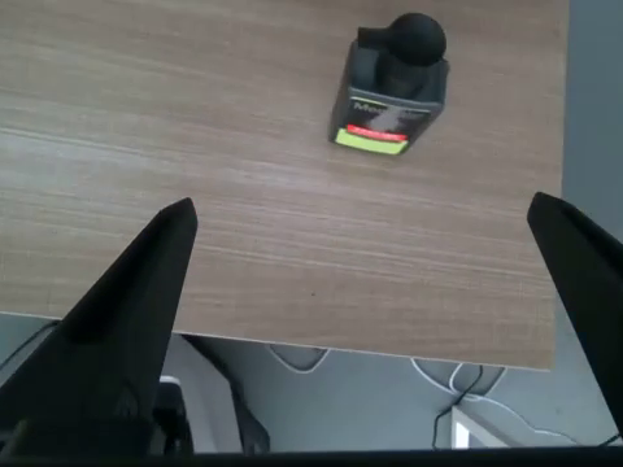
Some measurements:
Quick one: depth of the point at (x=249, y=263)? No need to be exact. Close to 0.33 m.
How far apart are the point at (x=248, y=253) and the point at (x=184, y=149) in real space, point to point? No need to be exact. They're about 0.10 m apart.
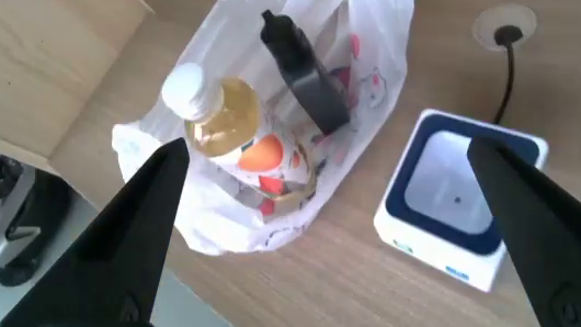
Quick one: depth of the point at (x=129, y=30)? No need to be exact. Close to 0.64 m.
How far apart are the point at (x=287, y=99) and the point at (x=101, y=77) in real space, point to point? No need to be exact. They're about 0.39 m apart.
